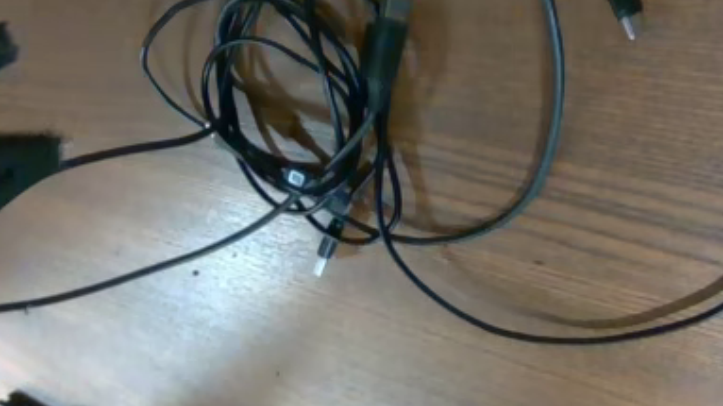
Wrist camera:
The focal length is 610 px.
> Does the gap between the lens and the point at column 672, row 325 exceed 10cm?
yes
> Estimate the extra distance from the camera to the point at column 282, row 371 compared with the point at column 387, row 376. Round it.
5cm
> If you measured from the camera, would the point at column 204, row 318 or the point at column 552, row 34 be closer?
the point at column 552, row 34
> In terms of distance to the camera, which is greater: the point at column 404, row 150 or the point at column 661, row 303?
the point at column 404, row 150
